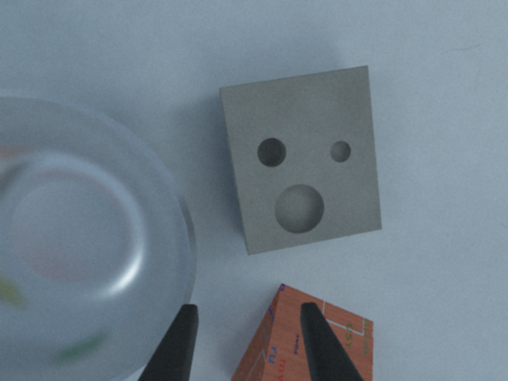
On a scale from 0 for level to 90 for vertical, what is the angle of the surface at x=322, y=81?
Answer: 0 degrees
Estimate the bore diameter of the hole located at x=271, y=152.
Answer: 14mm
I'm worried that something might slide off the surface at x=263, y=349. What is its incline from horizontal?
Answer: 89 degrees
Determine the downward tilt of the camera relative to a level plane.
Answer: 78 degrees
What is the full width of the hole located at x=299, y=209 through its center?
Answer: 25mm
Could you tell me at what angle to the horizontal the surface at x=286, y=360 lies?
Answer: 44 degrees
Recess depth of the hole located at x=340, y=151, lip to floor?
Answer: 4mm
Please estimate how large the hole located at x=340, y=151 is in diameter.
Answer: 11mm
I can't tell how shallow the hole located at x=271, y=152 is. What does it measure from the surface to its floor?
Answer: 10mm
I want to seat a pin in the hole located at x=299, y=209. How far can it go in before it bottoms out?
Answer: 6mm
